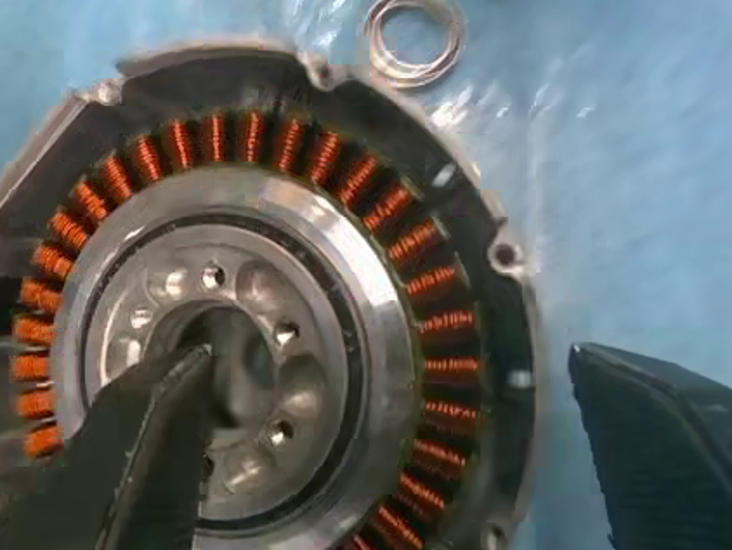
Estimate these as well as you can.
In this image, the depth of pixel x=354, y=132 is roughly 10.8 centimeters.
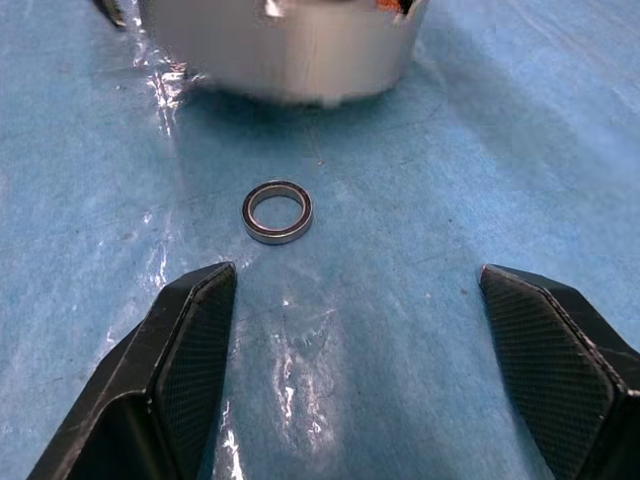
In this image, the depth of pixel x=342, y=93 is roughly 12.1 centimeters.
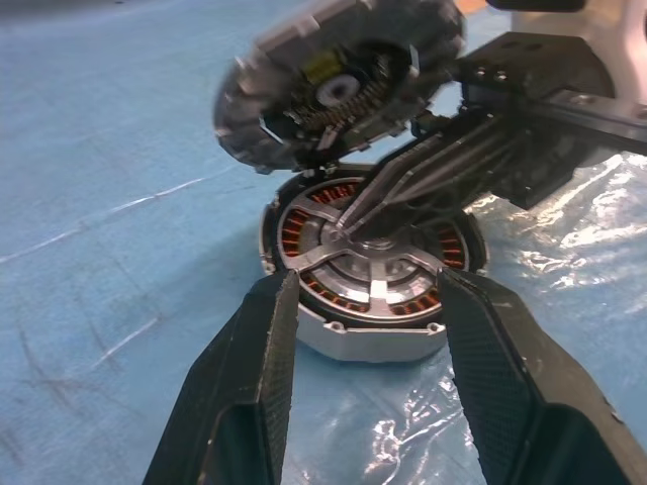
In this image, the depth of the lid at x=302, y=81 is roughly 12.3 centimeters.
